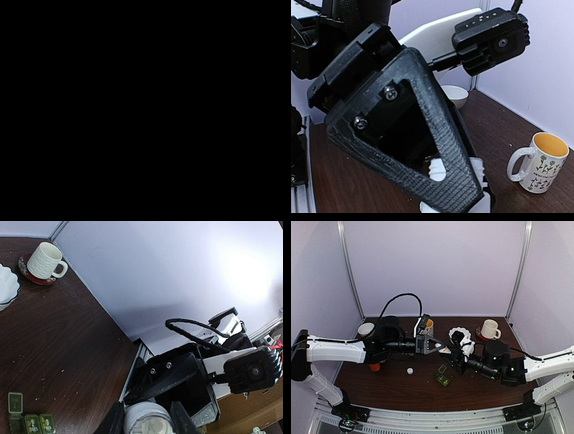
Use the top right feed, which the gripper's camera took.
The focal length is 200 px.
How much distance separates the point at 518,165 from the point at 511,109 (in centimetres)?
35.1

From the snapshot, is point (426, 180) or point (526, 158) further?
point (526, 158)

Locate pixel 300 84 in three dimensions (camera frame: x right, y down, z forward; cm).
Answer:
(-44.5, -7.8, 56.9)

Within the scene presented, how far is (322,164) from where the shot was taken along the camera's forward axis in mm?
436

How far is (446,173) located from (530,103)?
0.709 m

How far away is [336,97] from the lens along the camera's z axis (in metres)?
0.106

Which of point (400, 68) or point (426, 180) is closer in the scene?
point (426, 180)

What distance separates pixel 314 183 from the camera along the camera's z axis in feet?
1.247

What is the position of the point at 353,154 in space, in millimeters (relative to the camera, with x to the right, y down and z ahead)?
(-38, 22, 89)

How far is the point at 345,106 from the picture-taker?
0.100 m

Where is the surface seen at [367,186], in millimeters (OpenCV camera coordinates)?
(-145, 170, 395)

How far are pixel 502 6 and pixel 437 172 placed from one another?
818 mm

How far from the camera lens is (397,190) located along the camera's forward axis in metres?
0.393

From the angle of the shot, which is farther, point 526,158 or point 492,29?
point 526,158

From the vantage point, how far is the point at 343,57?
4.01 inches

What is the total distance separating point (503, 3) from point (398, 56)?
2.560ft

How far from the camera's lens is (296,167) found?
0.401 m

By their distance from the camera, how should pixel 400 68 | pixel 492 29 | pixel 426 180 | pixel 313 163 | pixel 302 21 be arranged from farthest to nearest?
pixel 313 163
pixel 302 21
pixel 492 29
pixel 400 68
pixel 426 180

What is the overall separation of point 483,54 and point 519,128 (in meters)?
0.573

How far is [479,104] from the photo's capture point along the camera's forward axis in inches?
30.27

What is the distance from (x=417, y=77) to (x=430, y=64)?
45mm

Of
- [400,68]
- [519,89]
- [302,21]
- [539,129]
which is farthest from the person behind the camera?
[519,89]

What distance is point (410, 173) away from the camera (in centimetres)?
8.0
